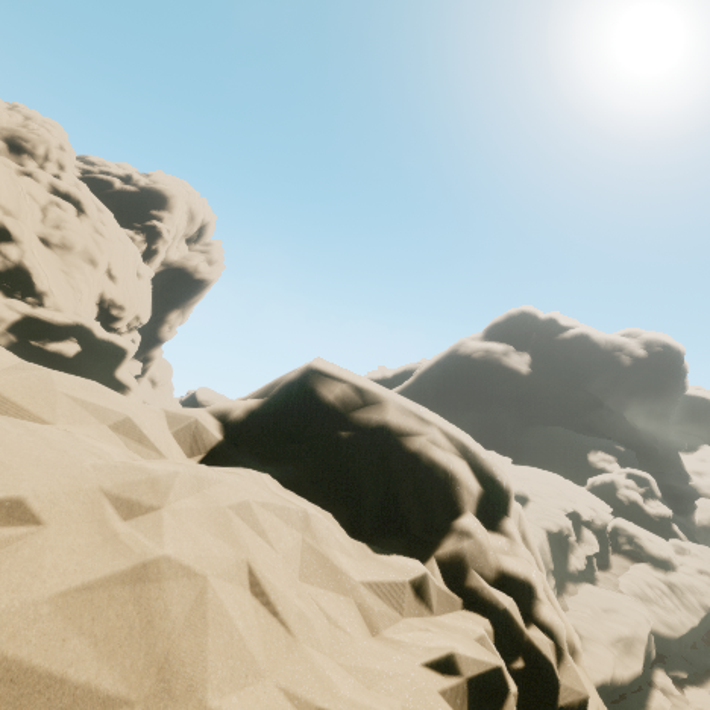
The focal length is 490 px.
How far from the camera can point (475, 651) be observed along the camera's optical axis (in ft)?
13.6

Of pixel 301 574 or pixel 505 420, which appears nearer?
pixel 301 574

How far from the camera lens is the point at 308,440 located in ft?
19.5

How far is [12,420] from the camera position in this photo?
11.0 feet

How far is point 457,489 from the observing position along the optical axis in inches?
240

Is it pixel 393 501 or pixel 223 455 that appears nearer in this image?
pixel 223 455

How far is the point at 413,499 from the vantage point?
19.2 feet

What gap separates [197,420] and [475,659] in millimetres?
3514

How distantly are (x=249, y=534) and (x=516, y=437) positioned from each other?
6934 centimetres

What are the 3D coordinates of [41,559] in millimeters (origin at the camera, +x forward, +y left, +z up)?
(2498, 1479, -975)

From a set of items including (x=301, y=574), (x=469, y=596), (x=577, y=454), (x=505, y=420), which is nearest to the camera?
(x=301, y=574)

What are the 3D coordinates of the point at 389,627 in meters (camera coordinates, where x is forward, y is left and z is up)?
(4.21, -0.32, -2.32)

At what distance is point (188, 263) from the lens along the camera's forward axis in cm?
7693

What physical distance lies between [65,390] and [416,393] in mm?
76675

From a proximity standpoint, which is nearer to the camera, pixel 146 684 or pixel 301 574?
pixel 146 684

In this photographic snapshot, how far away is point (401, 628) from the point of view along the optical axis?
4.24 metres

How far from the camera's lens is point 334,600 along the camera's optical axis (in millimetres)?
4001

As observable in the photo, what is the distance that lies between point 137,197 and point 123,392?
39154 mm

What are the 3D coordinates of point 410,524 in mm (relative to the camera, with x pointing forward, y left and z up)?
(5728, -680, -1988)

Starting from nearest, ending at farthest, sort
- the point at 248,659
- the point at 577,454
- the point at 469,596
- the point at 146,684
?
1. the point at 146,684
2. the point at 248,659
3. the point at 469,596
4. the point at 577,454

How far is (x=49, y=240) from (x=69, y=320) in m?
9.83

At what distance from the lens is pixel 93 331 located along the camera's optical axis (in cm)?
3707

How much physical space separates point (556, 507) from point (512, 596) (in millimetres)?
36274
